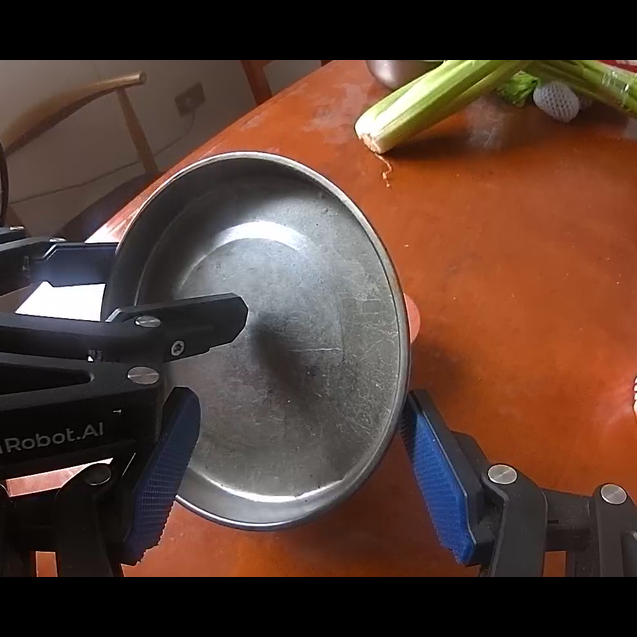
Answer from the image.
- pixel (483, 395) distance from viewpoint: 225 millimeters
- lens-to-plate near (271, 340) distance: 146 millimeters
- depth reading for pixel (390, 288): 115 millimeters
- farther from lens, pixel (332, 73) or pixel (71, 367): pixel (332, 73)
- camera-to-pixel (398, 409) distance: 108 millimeters
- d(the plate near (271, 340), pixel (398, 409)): 57 millimeters
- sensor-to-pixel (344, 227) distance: 129 millimeters
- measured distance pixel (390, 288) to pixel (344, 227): 28 millimeters
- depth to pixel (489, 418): 217 millimeters
